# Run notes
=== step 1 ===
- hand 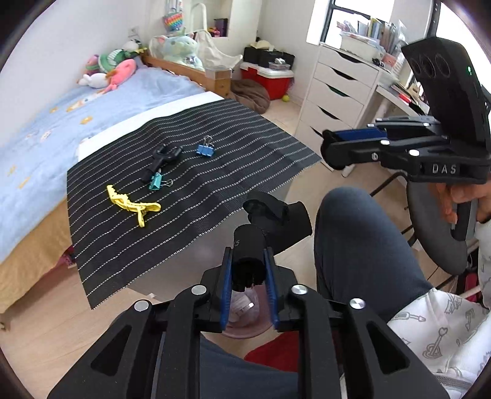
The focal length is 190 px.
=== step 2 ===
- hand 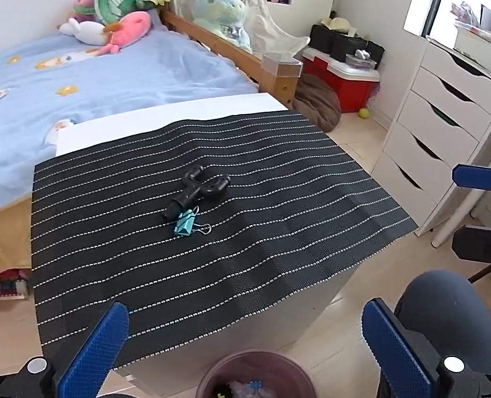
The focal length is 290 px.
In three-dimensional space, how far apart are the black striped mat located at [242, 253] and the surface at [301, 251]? 5.9 cm
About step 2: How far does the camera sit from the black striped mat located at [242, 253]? 26.8 cm
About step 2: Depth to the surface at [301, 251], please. 28.1 cm
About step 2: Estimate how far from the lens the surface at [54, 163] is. 33.7 cm
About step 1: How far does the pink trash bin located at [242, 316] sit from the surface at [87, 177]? 58.1 cm
